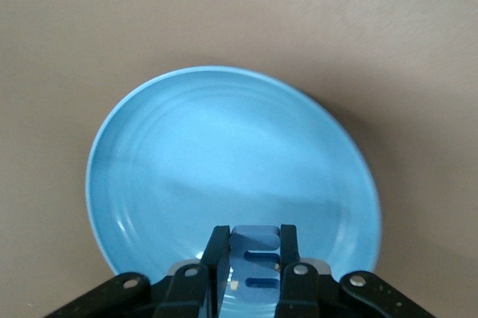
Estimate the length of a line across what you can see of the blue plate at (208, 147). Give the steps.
True size ≈ 18.5 cm
Edge pixels: (87, 175), (368, 170)
Size in the image = √((368 - 87)² + (175 - 170)²) = 281 px
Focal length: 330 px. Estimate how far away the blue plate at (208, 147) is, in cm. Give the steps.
Distance = focal length · true size / size in the image = 330 · 18.5 / 281 = 21.7 cm
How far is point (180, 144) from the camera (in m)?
0.229
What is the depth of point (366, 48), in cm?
20.0
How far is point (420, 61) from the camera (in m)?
0.196
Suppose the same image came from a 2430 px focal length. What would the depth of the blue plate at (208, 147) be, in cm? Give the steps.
Distance = focal length · true size / size in the image = 2430 · 18.5 / 281 = 160.0 cm
